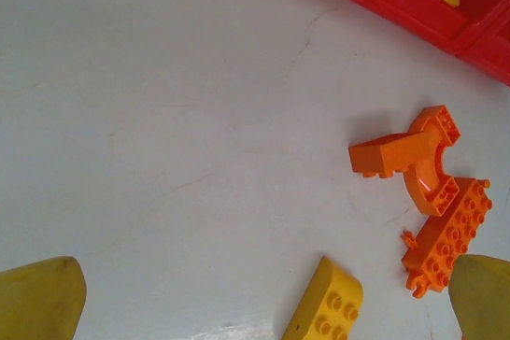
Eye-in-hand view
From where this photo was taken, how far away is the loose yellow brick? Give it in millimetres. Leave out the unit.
224

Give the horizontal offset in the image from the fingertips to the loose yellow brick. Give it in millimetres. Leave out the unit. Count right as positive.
38

